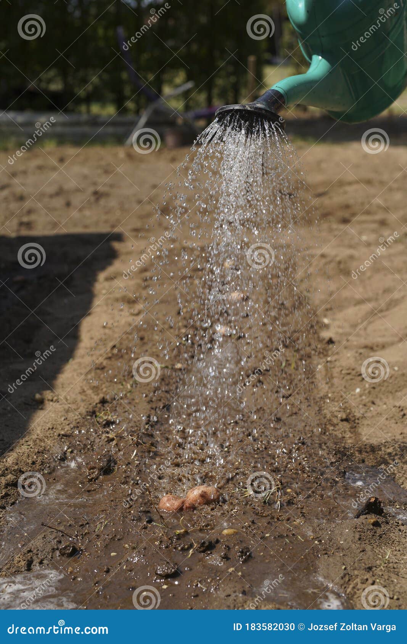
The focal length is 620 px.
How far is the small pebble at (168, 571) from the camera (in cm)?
277.3
